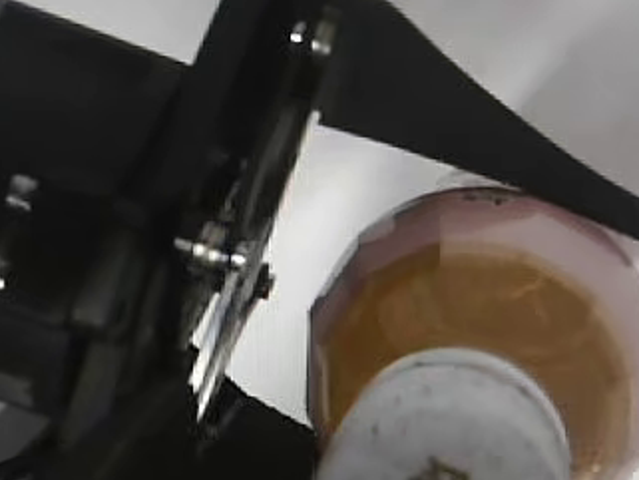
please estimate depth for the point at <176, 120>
6.4 in
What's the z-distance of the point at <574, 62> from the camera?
12.4 in
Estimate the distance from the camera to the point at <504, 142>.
6.6 in
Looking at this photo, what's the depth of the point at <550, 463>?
4.3 in
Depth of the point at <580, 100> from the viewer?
12.4 in
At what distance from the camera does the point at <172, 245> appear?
6.3 in
